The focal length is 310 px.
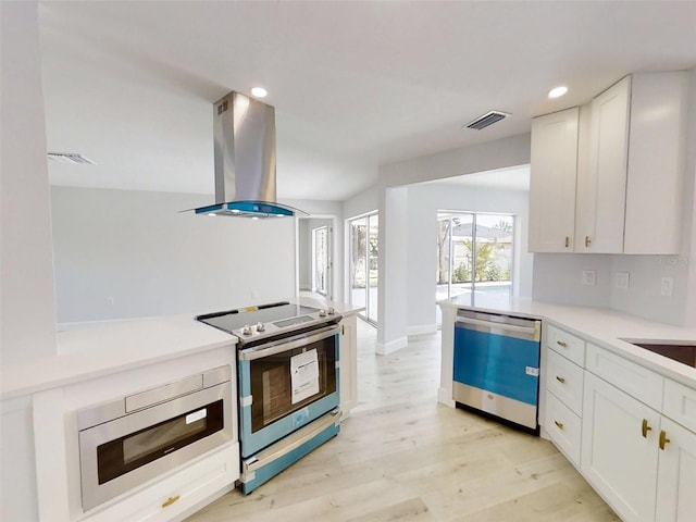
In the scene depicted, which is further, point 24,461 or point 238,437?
point 238,437

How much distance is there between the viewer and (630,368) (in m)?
1.50

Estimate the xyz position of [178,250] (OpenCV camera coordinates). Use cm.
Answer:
(-298, -18, 555)

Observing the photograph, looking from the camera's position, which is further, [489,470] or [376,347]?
[376,347]

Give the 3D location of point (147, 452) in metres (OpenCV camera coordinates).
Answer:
(-0.94, 0.90, 1.48)

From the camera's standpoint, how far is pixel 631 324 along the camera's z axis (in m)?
1.95

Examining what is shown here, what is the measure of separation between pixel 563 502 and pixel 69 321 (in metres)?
6.64

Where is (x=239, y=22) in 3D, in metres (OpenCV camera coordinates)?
(-0.49, -1.09, 1.43)

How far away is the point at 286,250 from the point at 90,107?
4056 millimetres

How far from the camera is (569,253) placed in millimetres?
2613

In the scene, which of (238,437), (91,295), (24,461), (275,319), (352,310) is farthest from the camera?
(91,295)

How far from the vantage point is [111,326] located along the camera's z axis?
1.87 m

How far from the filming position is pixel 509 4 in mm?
1315

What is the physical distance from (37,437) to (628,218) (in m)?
3.12

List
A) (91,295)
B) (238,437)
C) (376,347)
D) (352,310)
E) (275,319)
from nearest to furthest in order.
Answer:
(238,437) < (275,319) < (352,310) < (376,347) < (91,295)

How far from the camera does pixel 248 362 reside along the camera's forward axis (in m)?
1.75

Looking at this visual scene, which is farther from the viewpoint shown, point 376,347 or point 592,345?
point 376,347

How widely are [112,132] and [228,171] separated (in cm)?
164

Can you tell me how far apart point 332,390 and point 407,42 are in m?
2.21

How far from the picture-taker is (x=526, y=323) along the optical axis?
2314mm

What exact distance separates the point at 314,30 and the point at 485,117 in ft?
5.20

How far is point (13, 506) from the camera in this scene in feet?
3.80

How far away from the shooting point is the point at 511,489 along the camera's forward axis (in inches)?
73.4
